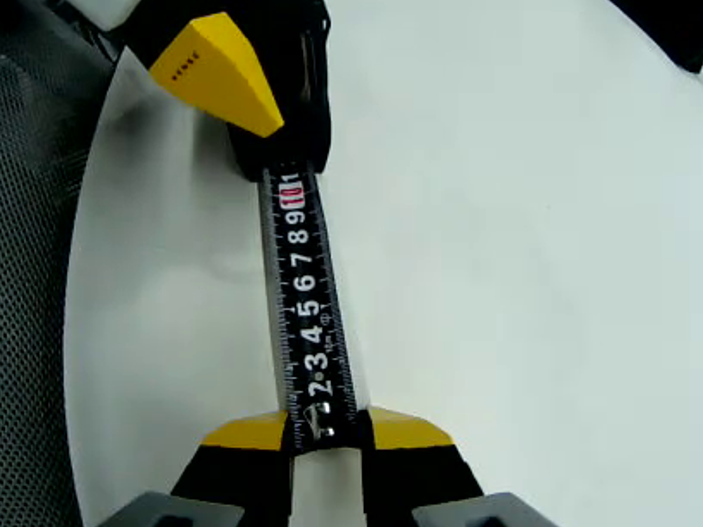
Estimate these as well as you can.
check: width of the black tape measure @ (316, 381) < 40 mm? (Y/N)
Y

